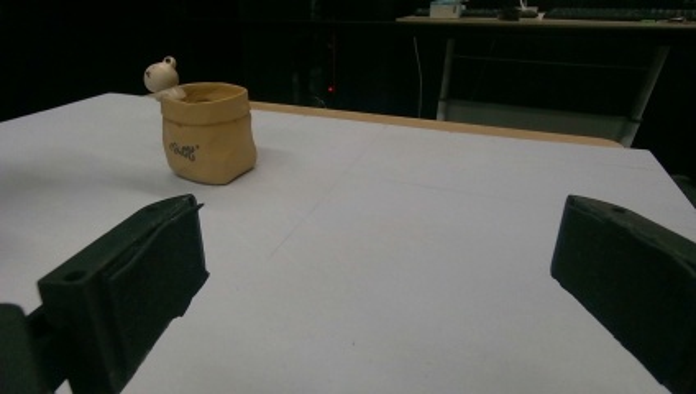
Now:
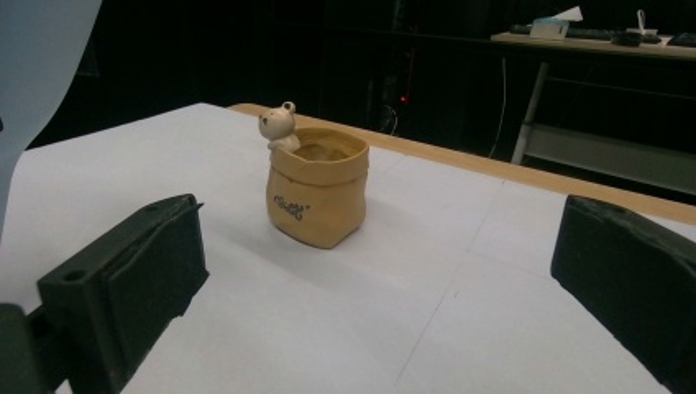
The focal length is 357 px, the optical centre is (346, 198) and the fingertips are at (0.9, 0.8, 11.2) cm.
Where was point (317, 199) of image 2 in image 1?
[204, 138]
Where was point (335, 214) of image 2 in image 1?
[223, 150]
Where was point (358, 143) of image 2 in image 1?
[239, 90]
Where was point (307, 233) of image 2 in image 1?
[202, 173]
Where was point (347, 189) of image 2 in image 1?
[231, 128]
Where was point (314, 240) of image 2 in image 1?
[209, 178]
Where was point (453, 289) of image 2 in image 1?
[327, 199]
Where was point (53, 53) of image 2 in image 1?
out of view
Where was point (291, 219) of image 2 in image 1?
[186, 162]
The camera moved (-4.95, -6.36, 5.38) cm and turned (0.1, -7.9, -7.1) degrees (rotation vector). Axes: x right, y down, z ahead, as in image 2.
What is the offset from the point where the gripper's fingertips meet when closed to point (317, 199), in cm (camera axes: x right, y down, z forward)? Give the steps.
In image 1: (204, 138)
Lens distortion: small
Corrected for the turn = (204, 138) rotated by (-0.1, 7.9, 7.1) degrees = (266, 128)
Disparity in y = 128 - 199 = -71 px
Pixels from centre = 128 - 198 = -70 px
Depth = (focal length * move down - pixels from centre * move ahead) / disparity = (357 * (-6.36) - (-70) * 5.38) / (-71) = (-2270.52 - (-376.6)) / (-71) = -1893.92 / (-71) = 26.7 cm
Right of the camera = (x - centre x) * depth / focal length = (317 - 346) * 26.7 / 357 = -2.2 cm
Down from the camera = (y - centre y) * depth / focal length = (199 - 198) * 26.7 / 357 = 0.1 cm
Offset = (right, down, depth) - fingertips = (-2.2, 0.1, 26.7) - (0.9, 0.8, 11.2) = (-3.1, -0.7, 15.5) cm
Between the fingers? no
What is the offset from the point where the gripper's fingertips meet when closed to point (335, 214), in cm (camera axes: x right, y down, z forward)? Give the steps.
In image 1: (223, 150)
Lens distortion: small
Corrected for the turn = (223, 150) rotated by (-0.1, 7.9, 7.1) degrees = (282, 141)
Disparity in y = 141 - 214 = -73 px
Pixels from centre = 141 - 198 = -57 px
Depth = (focal length * move down - pixels from centre * move ahead) / disparity = (357 * (-6.36) - (-57) * 5.38) / (-73) = (-2270.52 - (-306.66)) / (-73) = -1963.86 / (-73) = 26.9 cm
Right of the camera = (x - centre x) * depth / focal length = (335 - 346) * 26.9 / 357 = -0.8 cm
Down from the camera = (y - centre y) * depth / focal length = (214 - 198) * 26.9 / 357 = 1.2 cm
Offset = (right, down, depth) - fingertips = (-0.8, 1.2, 26.9) - (0.9, 0.8, 11.2) = (-1.7, 0.4, 15.7) cm
Between the fingers? no
